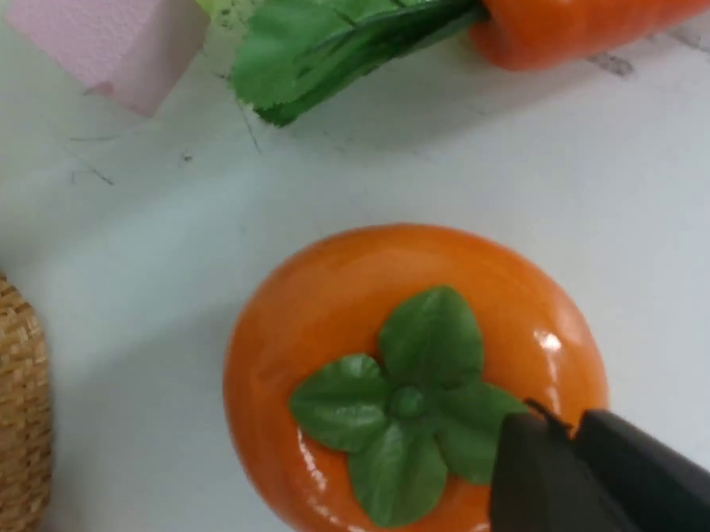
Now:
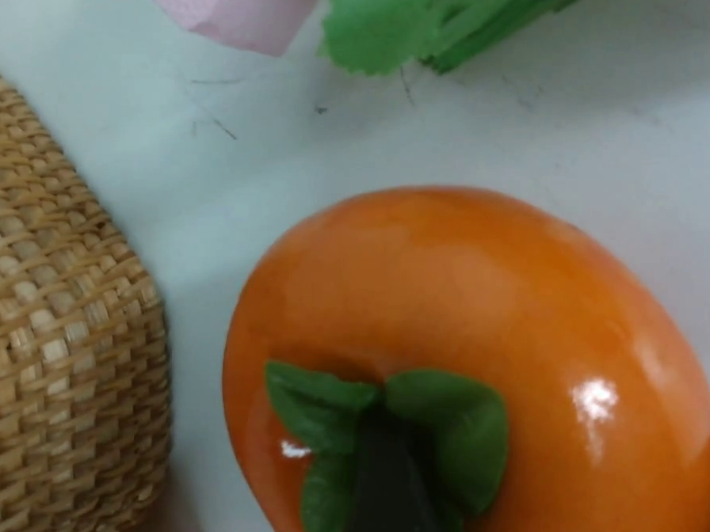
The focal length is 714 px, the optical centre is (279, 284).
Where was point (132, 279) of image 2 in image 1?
[17, 309]
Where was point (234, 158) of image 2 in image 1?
[111, 200]
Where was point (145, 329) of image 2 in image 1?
[32, 353]
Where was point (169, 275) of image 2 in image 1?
[50, 306]
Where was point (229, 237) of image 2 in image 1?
[108, 267]
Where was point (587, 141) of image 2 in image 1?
[385, 174]
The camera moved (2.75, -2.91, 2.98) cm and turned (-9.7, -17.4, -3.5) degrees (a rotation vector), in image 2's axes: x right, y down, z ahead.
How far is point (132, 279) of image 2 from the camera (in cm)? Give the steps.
Match in image 1: (17, 309)
Lens distortion: small
Without the rotation = (17, 309) rotated by (9.7, 17.4, 3.5) degrees = (246, 180)
Shift in x = 246 - 132 = 114 px
Pixels from centre = 246 - 279 = -33 px
Depth = (focal length × move right - pixels from centre × move ahead) / shift = (714 × 2.75 - (-33) × 2.98) / 114 = (1963.5 - (-98.34)) / 114 = 2061.84 / 114 = 18.1 cm
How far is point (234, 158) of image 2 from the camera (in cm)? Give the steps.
Match in image 1: (111, 200)
Lens distortion: small
Without the rotation = (111, 200) rotated by (9.7, 17.4, 3.5) degrees = (339, 73)
Shift in x = 339 - 234 = 105 px
Pixels from centre = 339 - 279 = 60 px
Depth = (focal length × move right - pixels from centre × move ahead) / shift = (714 × 2.75 - 60 × 2.98) / 105 = (1963.5 - 178.8) / 105 = 1784.7 / 105 = 17.0 cm
